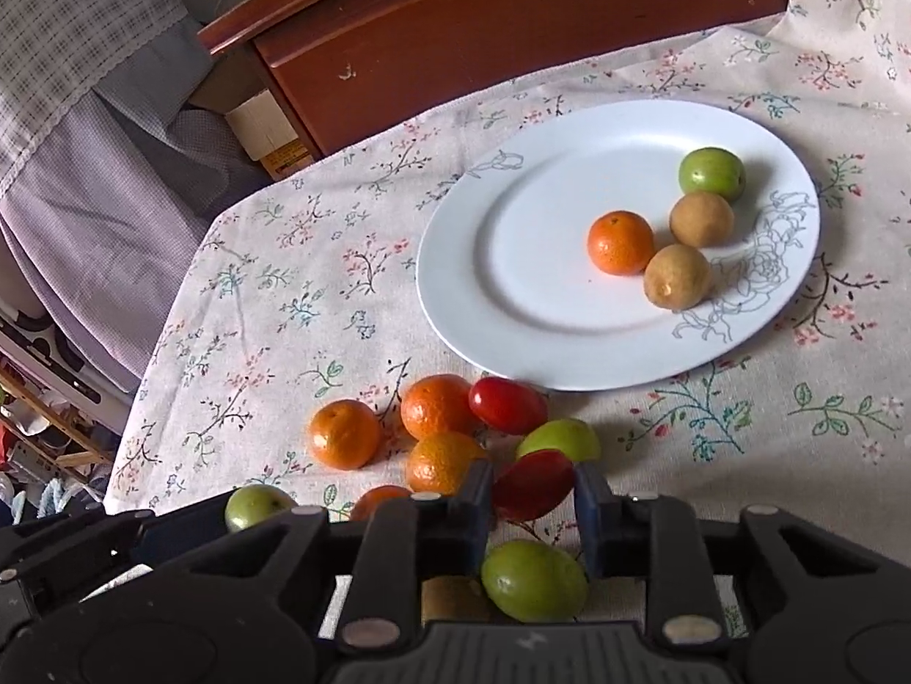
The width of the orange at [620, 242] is 3.0 centimetres.
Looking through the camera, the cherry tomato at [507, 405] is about 20.7 centimetres away.
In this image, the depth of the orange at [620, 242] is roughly 23.3 centimetres.
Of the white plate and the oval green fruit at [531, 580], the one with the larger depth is the white plate.
